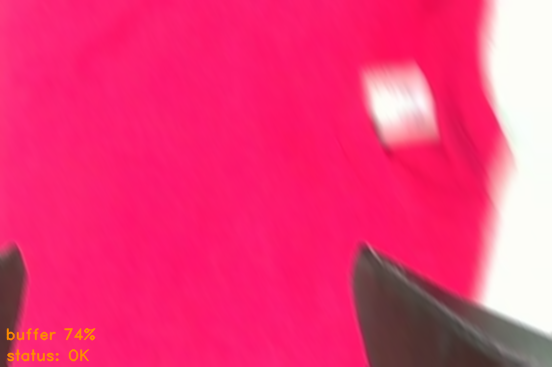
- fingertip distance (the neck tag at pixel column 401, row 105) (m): 0.199
